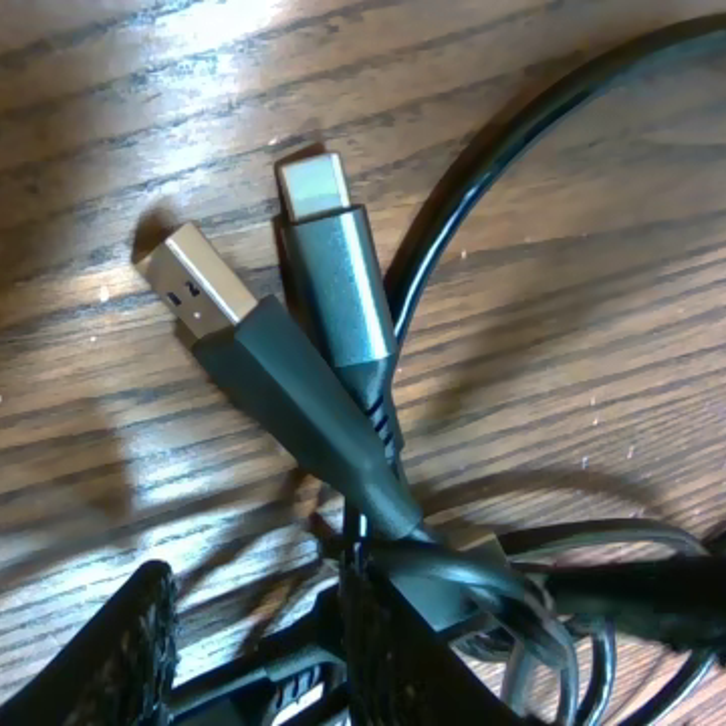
Which side of the tight knot near x=357, y=507, left or right in the camera view, faces away from the silver-tipped plug near x=190, y=277?
Answer:
right
Starting a slow upward pan at the bottom of the picture, which would a viewer see before the other: the tight knot near x=357, y=507 or the grey plug near x=331, y=253?
Answer:
the tight knot
A person stands opposite the camera, facing it. Is 'reach left from the tight knot near x=357, y=507' the right advice for getting the silver-tipped plug near x=190, y=277?
Answer:
no
